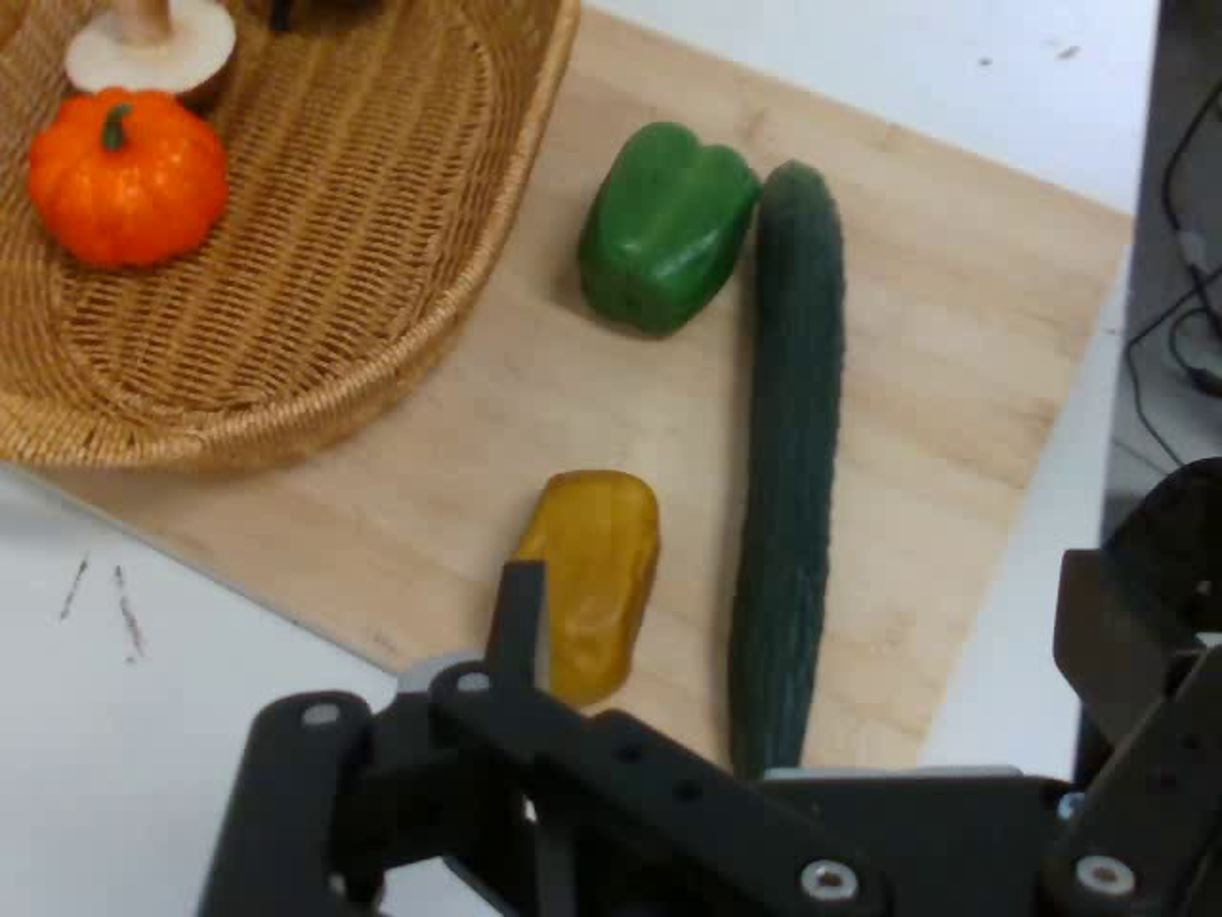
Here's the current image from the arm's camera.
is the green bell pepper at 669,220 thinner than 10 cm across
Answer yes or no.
Yes
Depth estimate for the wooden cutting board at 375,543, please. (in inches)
About 18.9 in
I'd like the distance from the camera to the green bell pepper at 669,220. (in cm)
About 48.8 cm
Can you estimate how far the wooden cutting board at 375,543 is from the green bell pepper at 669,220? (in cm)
About 18.3 cm
